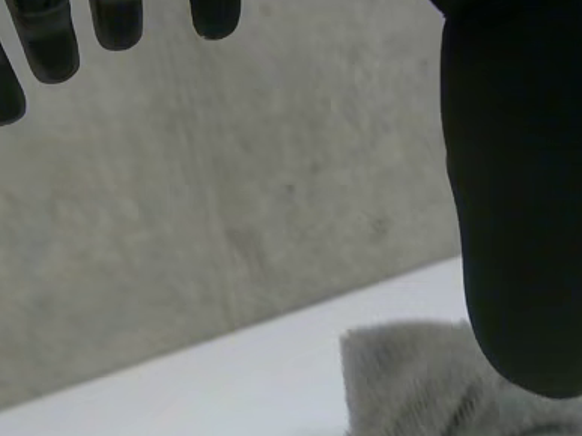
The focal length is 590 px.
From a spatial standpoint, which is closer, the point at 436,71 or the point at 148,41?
the point at 148,41

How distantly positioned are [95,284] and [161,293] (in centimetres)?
7.5

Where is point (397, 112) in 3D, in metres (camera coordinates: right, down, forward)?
(0.130, -0.130, 0.759)

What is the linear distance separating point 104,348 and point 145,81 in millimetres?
296

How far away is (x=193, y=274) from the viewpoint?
2.213 feet

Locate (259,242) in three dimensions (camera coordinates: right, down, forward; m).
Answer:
(-0.039, 0.030, 0.704)

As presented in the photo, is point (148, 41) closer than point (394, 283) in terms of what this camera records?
Yes

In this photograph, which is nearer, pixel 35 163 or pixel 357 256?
pixel 35 163

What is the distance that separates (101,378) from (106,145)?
26.0cm

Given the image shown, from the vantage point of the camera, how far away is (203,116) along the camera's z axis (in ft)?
2.155

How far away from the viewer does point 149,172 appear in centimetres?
63.9

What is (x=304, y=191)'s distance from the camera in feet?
2.363

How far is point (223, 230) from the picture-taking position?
68.3cm

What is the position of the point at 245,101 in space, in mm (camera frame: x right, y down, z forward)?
(-52, -131, 675)

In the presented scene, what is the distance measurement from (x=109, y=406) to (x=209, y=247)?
0.210m

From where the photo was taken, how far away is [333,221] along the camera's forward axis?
0.741 meters

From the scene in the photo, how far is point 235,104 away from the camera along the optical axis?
2.199ft

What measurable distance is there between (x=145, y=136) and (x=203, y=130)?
0.217ft

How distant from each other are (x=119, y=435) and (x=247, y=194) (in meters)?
0.305

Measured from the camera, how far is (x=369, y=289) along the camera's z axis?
763 mm

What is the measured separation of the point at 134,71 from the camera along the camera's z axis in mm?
619
